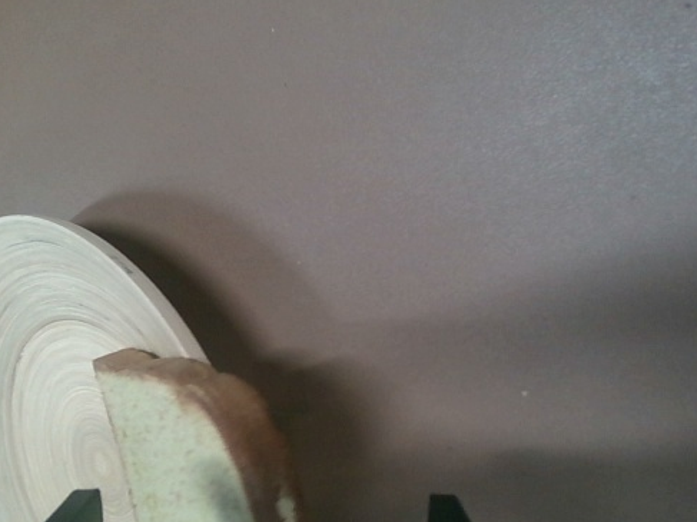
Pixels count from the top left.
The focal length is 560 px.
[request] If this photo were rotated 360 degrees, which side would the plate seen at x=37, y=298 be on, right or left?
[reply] Left.
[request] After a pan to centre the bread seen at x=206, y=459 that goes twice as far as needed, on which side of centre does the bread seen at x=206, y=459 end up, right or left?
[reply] Right.
